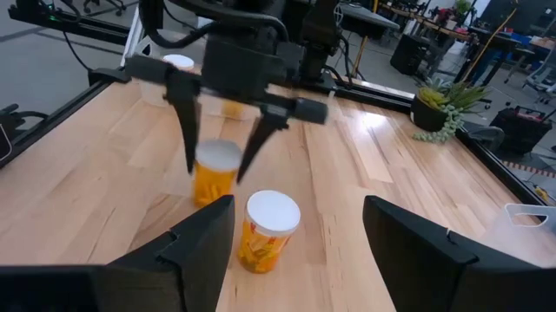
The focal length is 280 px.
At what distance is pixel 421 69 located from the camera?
14.435 ft

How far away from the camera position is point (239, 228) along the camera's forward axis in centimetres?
29.5

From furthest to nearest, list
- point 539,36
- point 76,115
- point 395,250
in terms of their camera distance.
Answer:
point 539,36
point 76,115
point 395,250

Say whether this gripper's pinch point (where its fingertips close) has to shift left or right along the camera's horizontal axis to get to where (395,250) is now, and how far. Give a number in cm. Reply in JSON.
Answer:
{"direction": "right", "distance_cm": 2.5}

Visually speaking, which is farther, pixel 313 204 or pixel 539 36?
pixel 539 36

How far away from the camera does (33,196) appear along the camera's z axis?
0.266 metres

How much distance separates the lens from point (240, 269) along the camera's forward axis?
25.8cm

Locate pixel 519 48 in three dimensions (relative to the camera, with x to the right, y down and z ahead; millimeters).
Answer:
(3065, -1398, 3538)

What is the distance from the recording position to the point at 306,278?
26.5cm

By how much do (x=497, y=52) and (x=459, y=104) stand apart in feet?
13.245

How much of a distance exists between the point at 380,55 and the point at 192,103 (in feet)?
18.001

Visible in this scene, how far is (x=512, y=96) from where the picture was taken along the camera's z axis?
4180 millimetres

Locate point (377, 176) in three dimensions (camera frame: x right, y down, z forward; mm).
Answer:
(157, 28, 439)

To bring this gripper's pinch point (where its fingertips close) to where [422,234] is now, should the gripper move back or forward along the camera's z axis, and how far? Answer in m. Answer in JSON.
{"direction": "back", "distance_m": 0.037}

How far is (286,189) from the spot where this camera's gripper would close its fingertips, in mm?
254

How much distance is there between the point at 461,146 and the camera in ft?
2.029

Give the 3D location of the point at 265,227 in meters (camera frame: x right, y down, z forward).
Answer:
(-0.009, 0.053, 0.217)

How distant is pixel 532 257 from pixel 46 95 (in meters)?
2.317

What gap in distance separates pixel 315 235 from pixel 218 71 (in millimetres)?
201

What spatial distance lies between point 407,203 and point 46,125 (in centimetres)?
48.8

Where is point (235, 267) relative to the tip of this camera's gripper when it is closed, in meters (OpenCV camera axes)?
(-0.048, 0.082, 0.149)

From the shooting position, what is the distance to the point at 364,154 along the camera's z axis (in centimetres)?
48.3

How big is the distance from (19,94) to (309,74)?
1.959 metres

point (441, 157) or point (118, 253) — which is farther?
point (441, 157)

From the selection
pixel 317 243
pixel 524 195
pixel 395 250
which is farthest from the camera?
pixel 524 195

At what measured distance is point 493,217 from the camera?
0.425 meters

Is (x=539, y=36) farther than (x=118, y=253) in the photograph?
Yes
